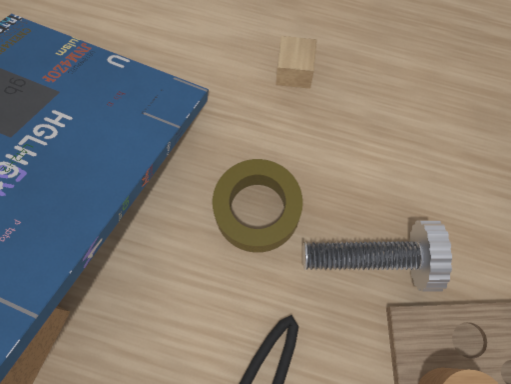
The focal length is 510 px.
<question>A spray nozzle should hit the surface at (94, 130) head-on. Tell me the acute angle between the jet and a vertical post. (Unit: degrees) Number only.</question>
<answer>24</answer>
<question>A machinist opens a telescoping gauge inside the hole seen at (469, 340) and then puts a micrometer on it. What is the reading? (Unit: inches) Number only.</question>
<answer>0.7</answer>
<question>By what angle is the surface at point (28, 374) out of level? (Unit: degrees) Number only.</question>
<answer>90</answer>
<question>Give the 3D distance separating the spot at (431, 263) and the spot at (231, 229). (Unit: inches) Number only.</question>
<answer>4.2</answer>
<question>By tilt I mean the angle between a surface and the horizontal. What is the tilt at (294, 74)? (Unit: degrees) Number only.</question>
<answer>89</answer>
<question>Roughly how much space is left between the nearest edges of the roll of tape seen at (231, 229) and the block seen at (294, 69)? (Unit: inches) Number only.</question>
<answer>2.3</answer>
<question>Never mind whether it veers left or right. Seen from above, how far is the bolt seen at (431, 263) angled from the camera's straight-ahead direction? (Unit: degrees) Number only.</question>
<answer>90</answer>
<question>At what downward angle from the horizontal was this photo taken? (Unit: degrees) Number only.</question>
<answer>73</answer>
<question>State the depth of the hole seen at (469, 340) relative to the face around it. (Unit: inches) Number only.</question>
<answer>0.2</answer>
